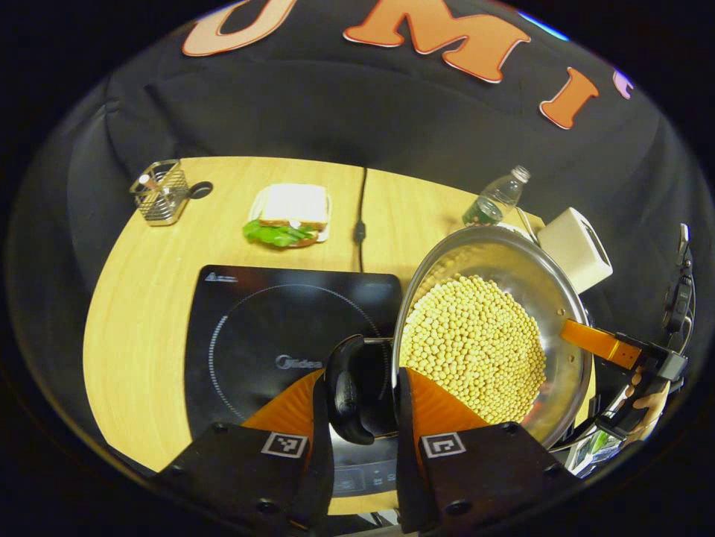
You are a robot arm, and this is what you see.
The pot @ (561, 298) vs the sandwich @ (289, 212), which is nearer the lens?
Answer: pot
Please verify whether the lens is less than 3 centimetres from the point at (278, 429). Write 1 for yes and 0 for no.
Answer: 0
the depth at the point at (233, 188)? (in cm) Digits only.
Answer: 38.9
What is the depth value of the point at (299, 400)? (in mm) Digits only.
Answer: 93
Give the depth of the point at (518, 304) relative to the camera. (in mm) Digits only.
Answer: 233
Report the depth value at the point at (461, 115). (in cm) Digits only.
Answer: 35.3
